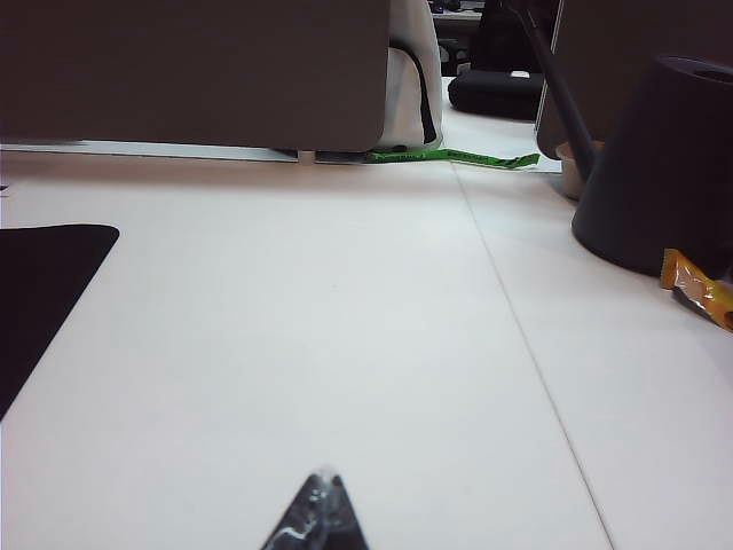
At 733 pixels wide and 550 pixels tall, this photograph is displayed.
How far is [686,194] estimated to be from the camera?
0.443m

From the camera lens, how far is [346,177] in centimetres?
66.5

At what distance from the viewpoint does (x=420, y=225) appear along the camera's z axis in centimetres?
55.1

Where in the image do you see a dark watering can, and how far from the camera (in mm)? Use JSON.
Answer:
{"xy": [659, 160], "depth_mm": 450}

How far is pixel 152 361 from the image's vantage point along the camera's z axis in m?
0.343

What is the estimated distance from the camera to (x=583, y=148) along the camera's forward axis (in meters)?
0.569

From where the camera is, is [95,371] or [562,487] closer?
[562,487]

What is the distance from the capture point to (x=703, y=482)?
0.920ft

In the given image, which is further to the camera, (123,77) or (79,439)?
(123,77)

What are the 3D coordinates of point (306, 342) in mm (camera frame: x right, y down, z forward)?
(-47, 49, 369)

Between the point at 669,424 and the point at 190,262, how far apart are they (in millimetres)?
380

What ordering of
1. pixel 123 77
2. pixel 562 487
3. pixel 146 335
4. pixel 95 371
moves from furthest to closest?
1. pixel 123 77
2. pixel 146 335
3. pixel 95 371
4. pixel 562 487

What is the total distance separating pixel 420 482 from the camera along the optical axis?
0.272 m

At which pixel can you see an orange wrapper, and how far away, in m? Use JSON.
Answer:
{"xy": [701, 290], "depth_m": 0.430}

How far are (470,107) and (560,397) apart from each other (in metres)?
0.789

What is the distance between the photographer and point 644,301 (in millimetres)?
439

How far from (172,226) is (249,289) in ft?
0.483

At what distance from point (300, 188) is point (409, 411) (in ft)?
1.239

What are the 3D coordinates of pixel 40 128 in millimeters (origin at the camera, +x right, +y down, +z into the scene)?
(-426, -185, 669)
